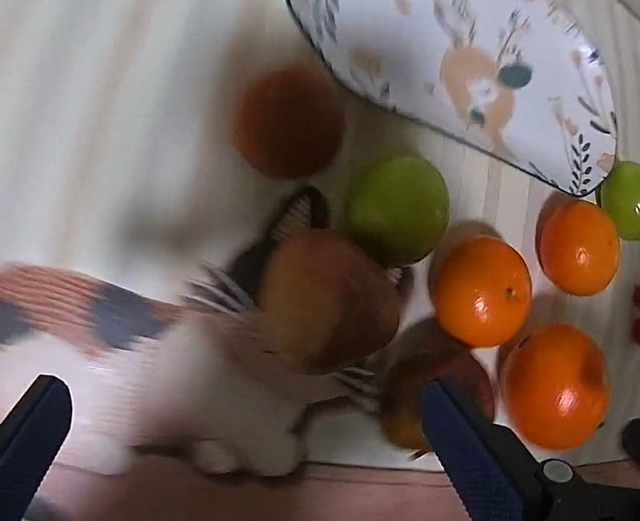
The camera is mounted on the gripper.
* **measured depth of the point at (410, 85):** 0.209 metres
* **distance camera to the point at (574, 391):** 0.191 metres
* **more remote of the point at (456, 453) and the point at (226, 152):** The point at (226, 152)
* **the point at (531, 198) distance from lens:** 0.240 metres
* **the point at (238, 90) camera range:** 0.191 metres
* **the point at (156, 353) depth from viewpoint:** 0.181 metres
